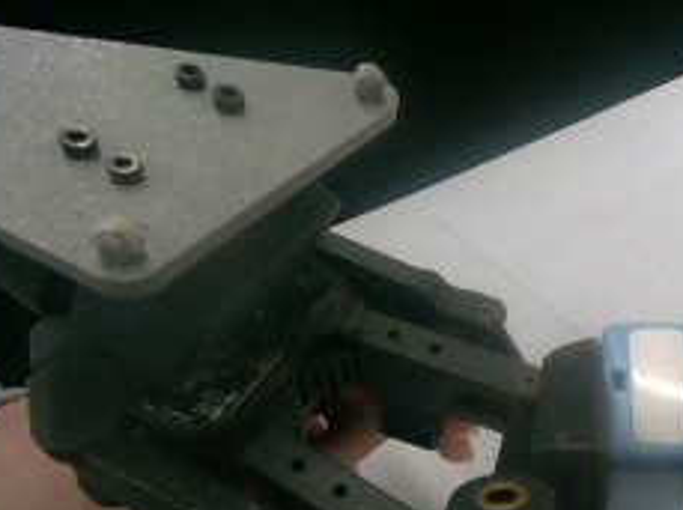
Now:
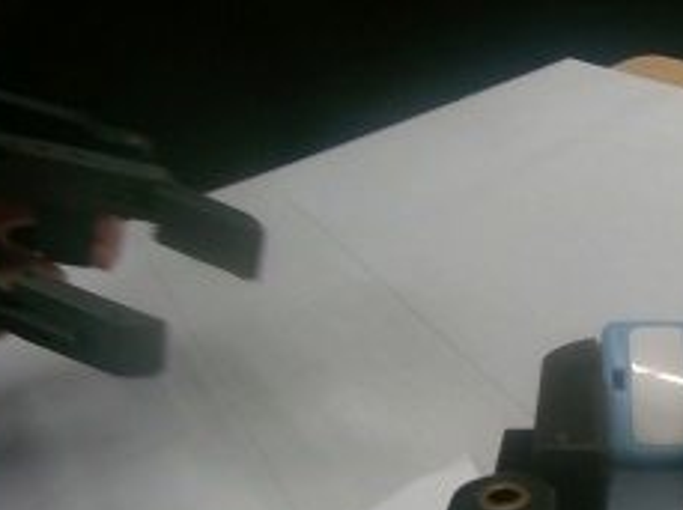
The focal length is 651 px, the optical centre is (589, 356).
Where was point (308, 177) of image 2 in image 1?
[454, 197]
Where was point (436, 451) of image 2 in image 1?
hidden
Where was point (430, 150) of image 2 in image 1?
[571, 166]
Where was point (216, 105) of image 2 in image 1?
hidden
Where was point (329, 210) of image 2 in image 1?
[478, 228]
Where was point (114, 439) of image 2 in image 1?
hidden
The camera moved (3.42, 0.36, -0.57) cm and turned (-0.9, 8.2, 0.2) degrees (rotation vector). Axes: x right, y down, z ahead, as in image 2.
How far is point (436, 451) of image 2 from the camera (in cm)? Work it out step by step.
In image 1: hidden, so can't triangulate
Depth by eye ≈ 25.4 cm
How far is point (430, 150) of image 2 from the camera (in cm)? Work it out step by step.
In image 1: (571, 166)
Lens distortion: small
Without the rotation = (571, 166) rotated by (0.9, -8.2, -0.2) degrees = (476, 152)
Shift in x = 476 − 430 = 46 px
Pixels from centre = 476 − 589 = -113 px
Depth = (focal length × move right − pixels from centre × move ahead) ÷ shift = (651 × 3.42 − (-113) × (-0.57)) ÷ 46 = (2226.42 − 64.41) ÷ 46 = 2162.01 ÷ 46 = 47.0 cm
